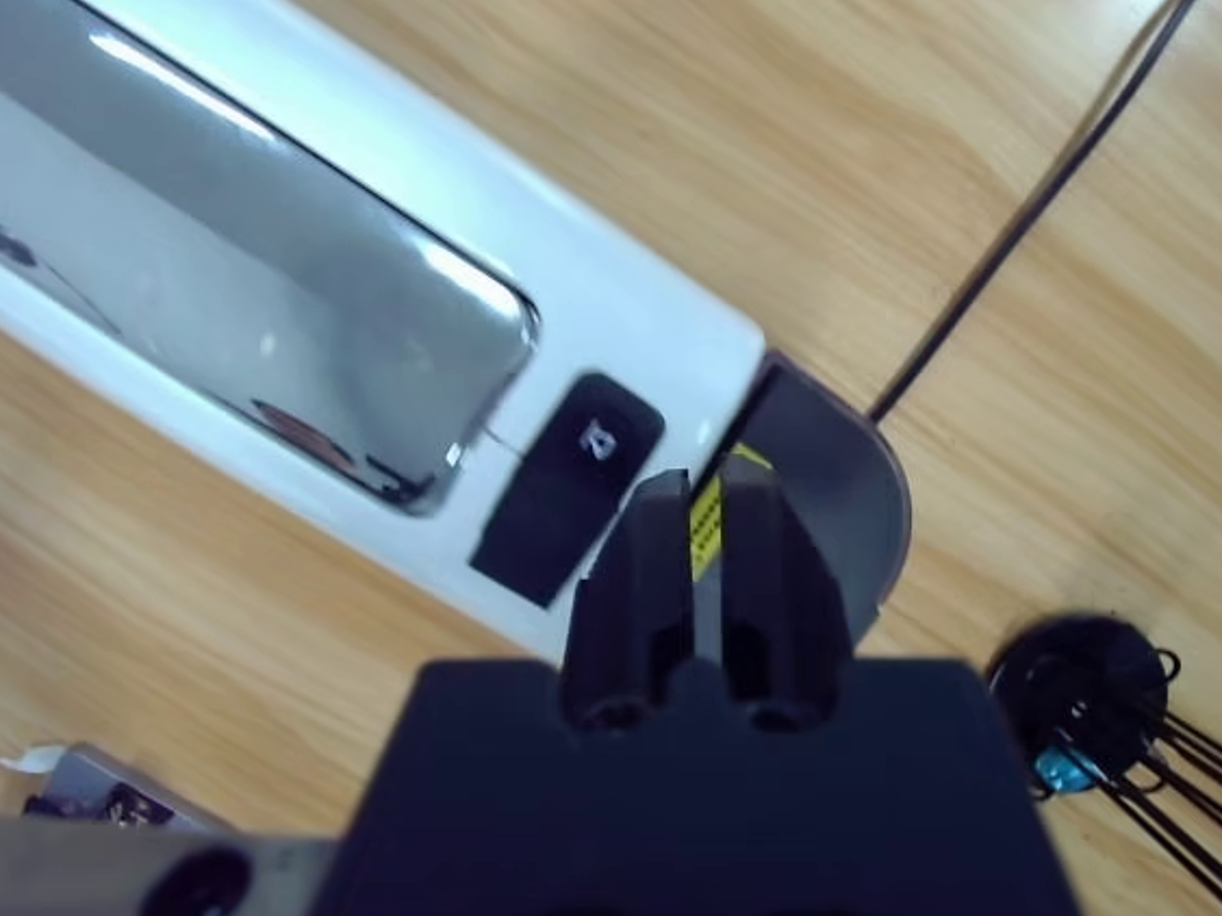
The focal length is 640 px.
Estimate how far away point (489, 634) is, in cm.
36.2
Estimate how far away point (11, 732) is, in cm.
35.8
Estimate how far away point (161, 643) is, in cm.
35.3
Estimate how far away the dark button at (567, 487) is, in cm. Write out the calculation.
Actual size: about 4.8 cm
Edge pixels: (505, 585), (629, 391)
Size in pixels = sqrt((629 - 505)^2 + (585 - 391)^2) = 230 px
Distance = focal length * actual size / size in pixels = 640 * 4.8 / 230 = 13.4 cm
